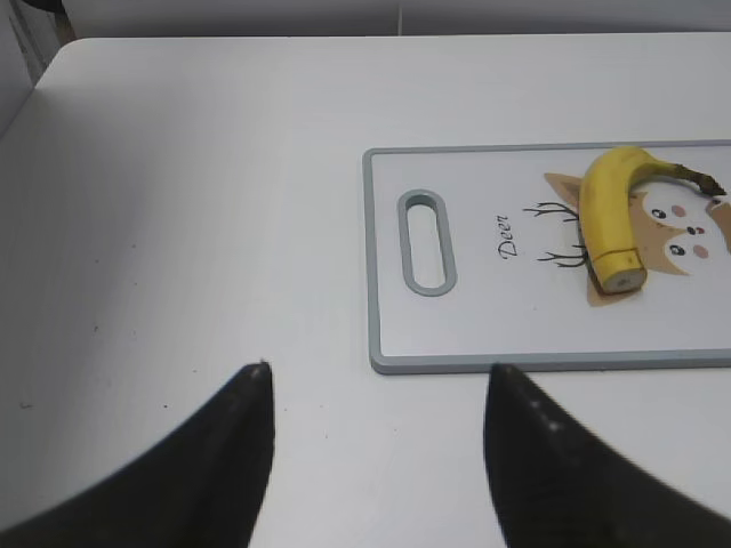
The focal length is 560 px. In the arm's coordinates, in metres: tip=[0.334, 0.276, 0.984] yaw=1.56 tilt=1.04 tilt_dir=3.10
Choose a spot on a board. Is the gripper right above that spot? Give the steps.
Board: pixel (394, 343)
Where the gripper would land: below the picture
Error right in the picture ~ 0.026 m
Error up in the picture ~ 0.146 m
Picture right, in the arm's axes = (cos(yaw), sin(yaw)) = (cos(1.56), sin(1.56)) = (0.011, 1.000)
Picture up, in the arm's axes = (-sin(yaw), cos(yaw)) = (-1.000, 0.011)
Move = error right * picture right + error up * picture up = 0.026 * (0.011, 1.000) + 0.146 * (-1.000, 0.011) = (-0.146, 0.028) m
New position = tip + move = (0.334, 0.276) + (-0.146, 0.028) = (0.188, 0.304) m
Length of the move = sqrt((-0.146)**2 + 0.028**2) = 0.149 m
Lined up (within 0.02 m)? 0.149 >= 0.02, so no
